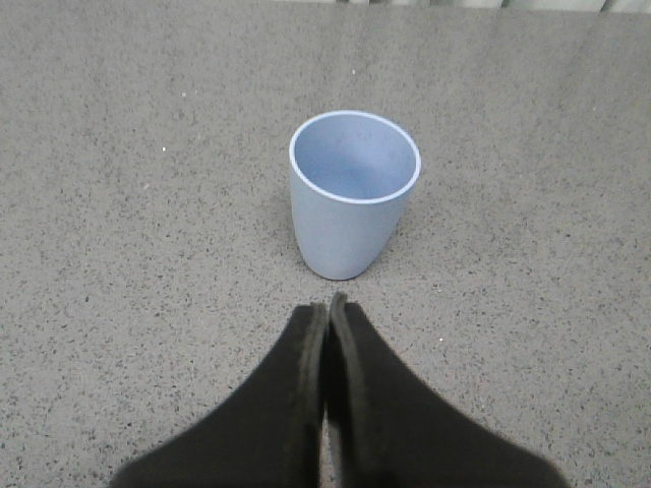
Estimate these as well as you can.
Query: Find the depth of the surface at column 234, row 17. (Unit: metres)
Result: I'd say 0.563 metres.
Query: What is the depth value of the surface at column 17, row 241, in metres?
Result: Maybe 0.358 metres.
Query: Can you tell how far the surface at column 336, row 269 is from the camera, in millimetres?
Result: The depth is 345 millimetres.
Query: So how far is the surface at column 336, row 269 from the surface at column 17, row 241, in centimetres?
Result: Close to 22.7 centimetres.
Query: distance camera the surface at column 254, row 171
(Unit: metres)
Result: I'd say 0.421 metres.
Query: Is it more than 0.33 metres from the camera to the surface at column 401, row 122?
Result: yes
